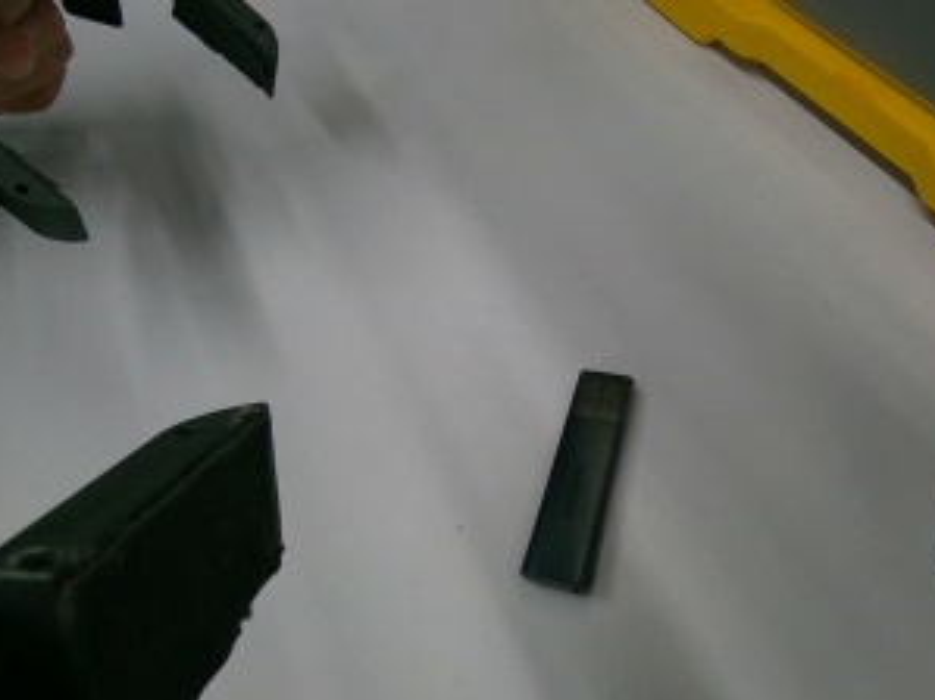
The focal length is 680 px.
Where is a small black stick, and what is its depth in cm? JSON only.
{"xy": [576, 479], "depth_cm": 18.0}
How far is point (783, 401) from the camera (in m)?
0.193
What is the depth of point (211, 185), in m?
0.281
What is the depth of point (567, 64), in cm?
28.8
